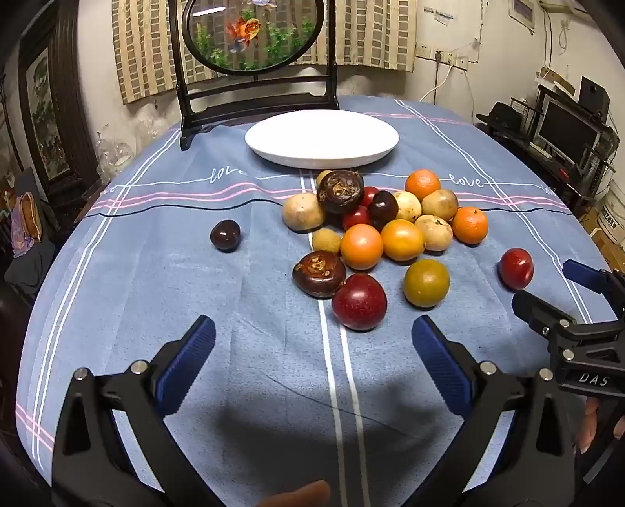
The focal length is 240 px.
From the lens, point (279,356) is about 15.6 centimetres away.
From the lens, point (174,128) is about 49.9 centimetres away.
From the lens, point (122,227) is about 25.0 centimetres away.
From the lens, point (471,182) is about 31.0 centimetres away.
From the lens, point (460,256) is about 21.7 centimetres away.
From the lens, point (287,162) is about 30.1 centimetres away.
